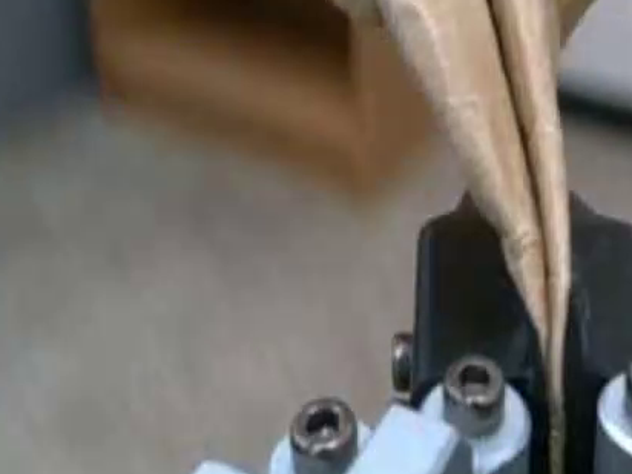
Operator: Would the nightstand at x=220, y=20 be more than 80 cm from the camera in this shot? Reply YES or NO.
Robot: YES
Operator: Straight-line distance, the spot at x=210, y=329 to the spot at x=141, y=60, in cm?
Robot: 39.1
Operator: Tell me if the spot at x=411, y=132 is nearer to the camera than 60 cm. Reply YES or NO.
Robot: NO
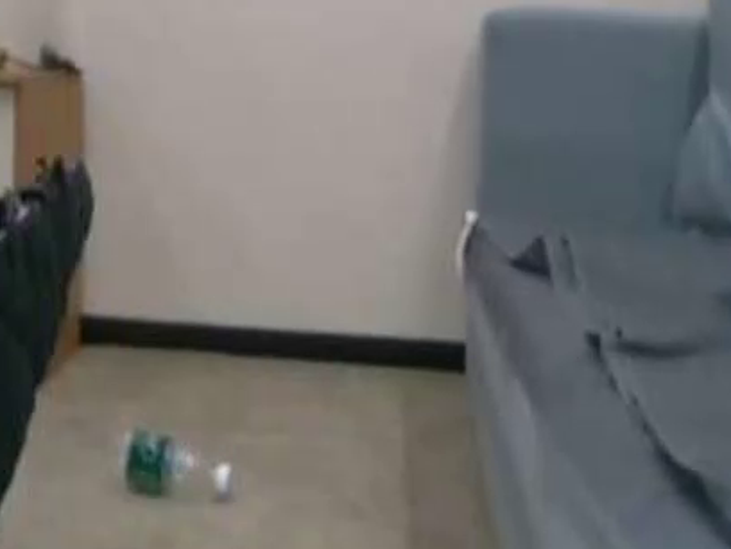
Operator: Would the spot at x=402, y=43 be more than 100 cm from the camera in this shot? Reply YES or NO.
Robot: YES
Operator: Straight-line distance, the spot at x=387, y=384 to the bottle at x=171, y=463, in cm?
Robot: 59.2
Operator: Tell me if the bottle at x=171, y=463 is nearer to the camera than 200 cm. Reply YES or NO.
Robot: YES
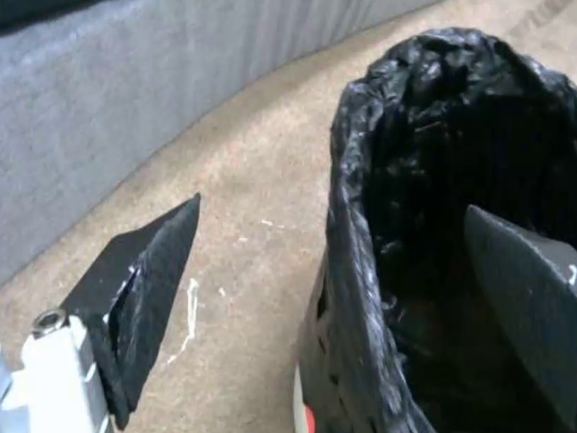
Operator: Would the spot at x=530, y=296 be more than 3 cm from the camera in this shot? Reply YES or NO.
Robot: YES
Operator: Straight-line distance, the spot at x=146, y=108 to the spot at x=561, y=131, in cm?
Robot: 40.2
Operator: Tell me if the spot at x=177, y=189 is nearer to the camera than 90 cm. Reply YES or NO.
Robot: YES
